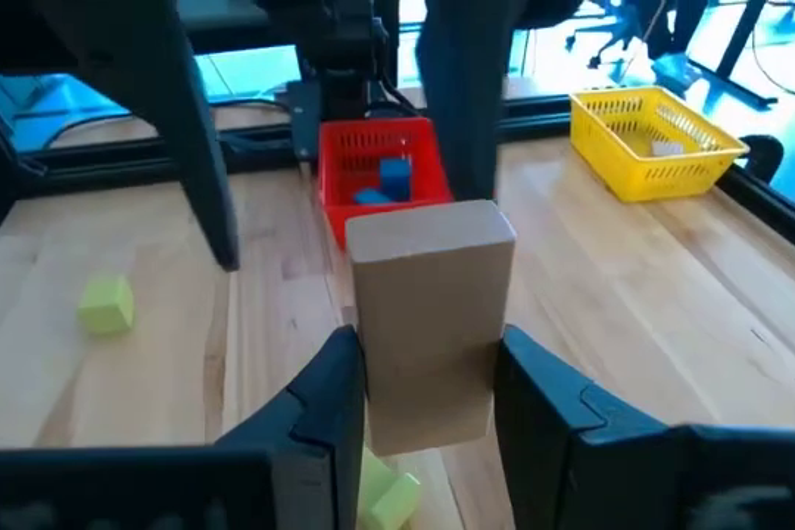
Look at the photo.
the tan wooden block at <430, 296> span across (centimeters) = 3
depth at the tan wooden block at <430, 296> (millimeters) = 88
